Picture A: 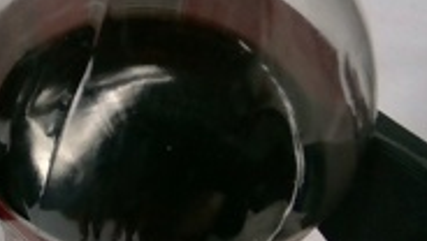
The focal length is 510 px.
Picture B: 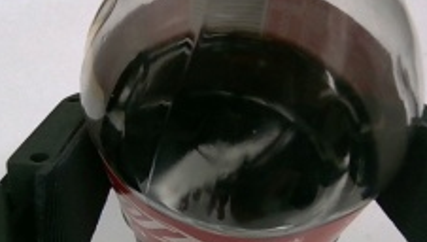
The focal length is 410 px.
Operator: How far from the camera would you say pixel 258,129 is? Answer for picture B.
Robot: 6.8cm
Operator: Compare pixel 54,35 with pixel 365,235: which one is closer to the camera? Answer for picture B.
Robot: pixel 365,235
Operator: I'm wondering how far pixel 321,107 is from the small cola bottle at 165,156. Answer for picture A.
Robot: 2.5cm
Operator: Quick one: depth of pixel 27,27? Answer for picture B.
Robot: 24.1cm
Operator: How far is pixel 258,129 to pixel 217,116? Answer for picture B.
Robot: 0.7cm
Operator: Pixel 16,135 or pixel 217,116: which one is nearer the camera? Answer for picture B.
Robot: pixel 217,116
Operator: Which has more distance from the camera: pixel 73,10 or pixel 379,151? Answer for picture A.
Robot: pixel 379,151
